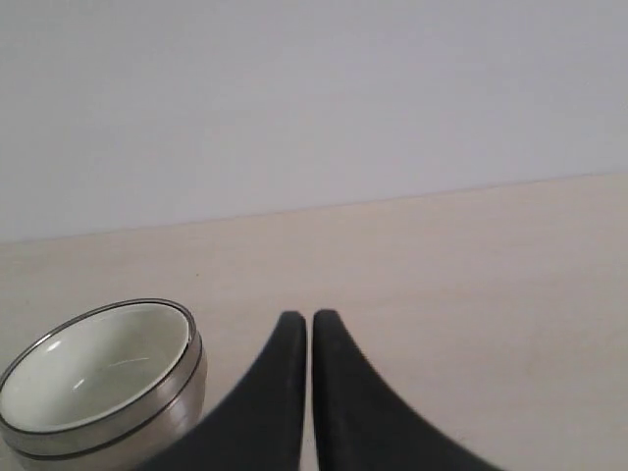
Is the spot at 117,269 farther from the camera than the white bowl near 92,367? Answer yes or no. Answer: Yes
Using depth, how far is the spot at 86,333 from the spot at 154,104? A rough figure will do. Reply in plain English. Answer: The estimated distance from the spot at 154,104 to the spot at 86,333 is 35 centimeters.
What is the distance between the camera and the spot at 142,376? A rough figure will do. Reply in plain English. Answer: The distance between the lens and the spot at 142,376 is 39 centimeters.
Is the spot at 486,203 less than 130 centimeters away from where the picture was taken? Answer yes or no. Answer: Yes
